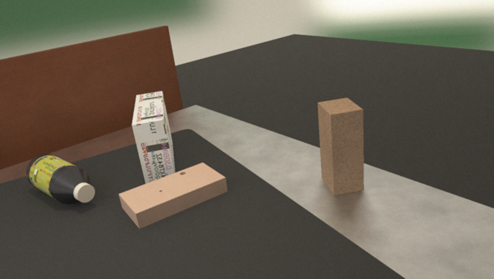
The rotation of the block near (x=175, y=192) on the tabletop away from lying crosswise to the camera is 34°.
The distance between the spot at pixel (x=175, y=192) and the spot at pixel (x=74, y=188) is 0.17 m.
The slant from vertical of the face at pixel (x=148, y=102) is 90°.
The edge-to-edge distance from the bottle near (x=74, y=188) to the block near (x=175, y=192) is 0.04 m.
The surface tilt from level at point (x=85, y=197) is 90°.
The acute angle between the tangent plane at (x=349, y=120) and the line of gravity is 0°.
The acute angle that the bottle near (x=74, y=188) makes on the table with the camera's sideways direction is 43°.
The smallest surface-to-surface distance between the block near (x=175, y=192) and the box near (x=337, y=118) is 0.16 m.
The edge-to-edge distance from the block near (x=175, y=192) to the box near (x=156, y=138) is 0.02 m.
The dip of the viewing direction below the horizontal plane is 23°.
